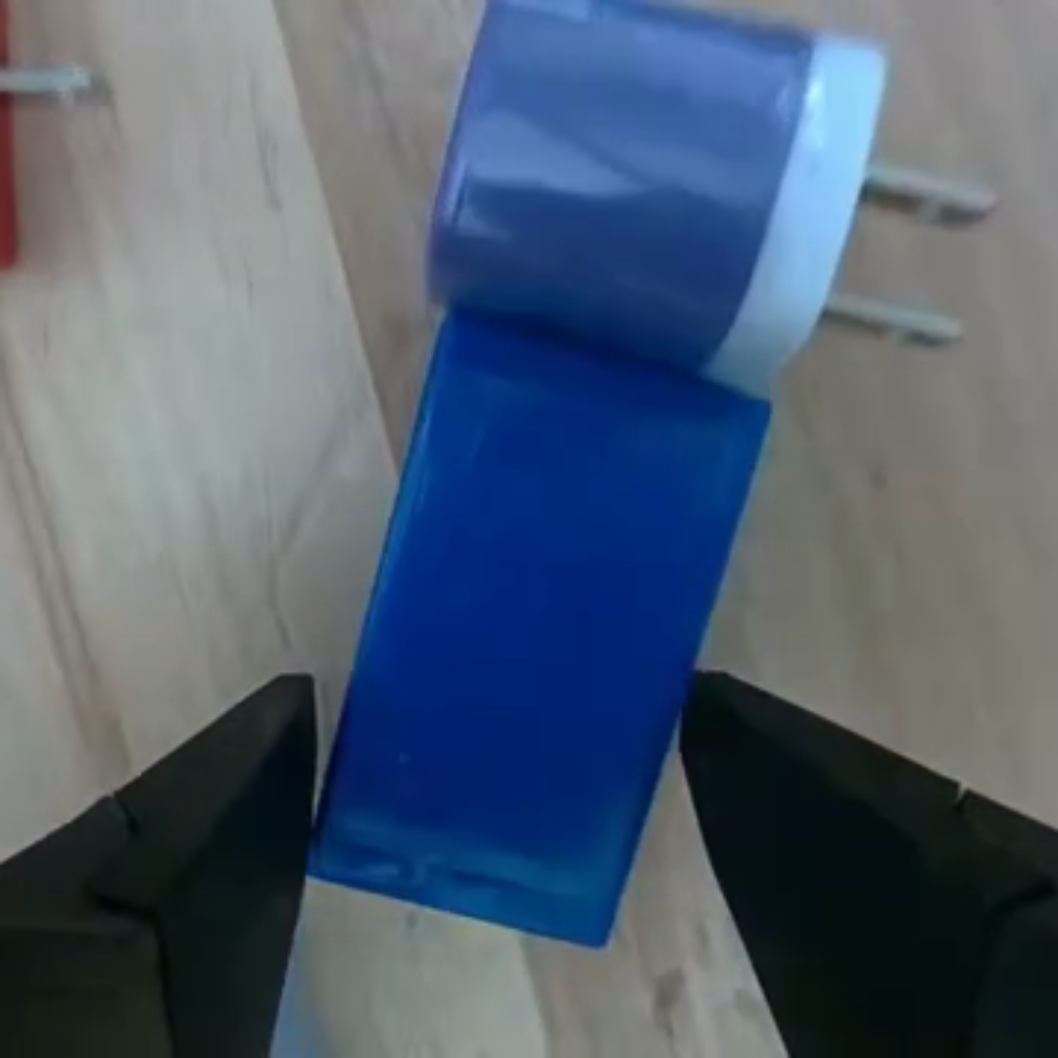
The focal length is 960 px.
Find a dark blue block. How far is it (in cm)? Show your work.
Pixel: (586, 454)
Opposite edges: (462, 912), (610, 355)
Size in pixels = √((610 - 462)² + (912 - 355)²) = 576 px
Actual size ≈ 5.9 cm
Distance from the camera = focal length · actual size / size in pixels = 960 · 5.9 / 576 = 9.8 cm
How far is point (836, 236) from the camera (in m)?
0.083
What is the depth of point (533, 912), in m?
0.099
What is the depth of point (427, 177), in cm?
11.2
